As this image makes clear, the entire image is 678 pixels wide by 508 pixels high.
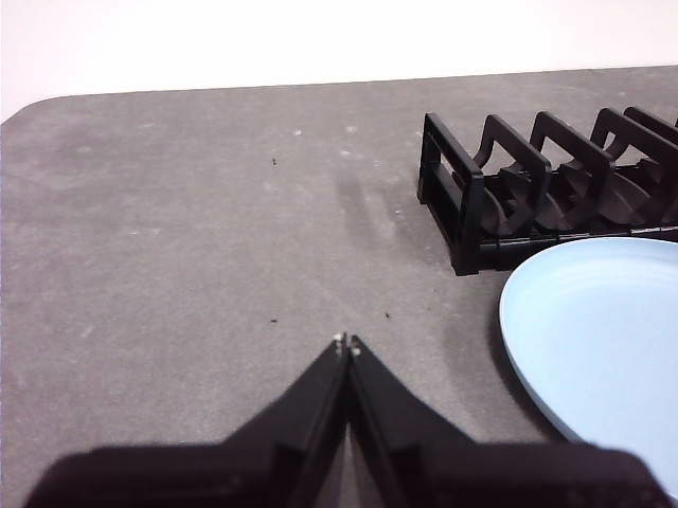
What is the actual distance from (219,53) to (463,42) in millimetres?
364

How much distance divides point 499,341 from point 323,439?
8.82 inches

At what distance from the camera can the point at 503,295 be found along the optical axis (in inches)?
11.21

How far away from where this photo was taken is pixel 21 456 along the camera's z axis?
22.9 cm

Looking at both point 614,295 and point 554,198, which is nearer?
point 614,295

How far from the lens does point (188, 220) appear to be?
0.403 m

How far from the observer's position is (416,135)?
556 millimetres

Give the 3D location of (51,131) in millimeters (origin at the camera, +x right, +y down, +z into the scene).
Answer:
(-350, -146, 572)

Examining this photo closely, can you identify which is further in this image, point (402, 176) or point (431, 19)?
point (431, 19)

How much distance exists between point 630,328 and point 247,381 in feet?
0.762

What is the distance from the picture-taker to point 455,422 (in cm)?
24.3

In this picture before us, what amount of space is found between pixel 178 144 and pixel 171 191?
0.115 metres

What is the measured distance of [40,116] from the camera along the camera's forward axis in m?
0.616

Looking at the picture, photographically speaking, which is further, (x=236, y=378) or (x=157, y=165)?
(x=157, y=165)

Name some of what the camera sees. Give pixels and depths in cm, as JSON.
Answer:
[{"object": "blue plate", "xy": [599, 338], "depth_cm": 29.0}]

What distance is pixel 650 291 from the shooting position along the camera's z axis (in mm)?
322

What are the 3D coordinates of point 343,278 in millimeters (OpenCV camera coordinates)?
(-2, 17, 338)

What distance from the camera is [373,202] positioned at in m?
0.428
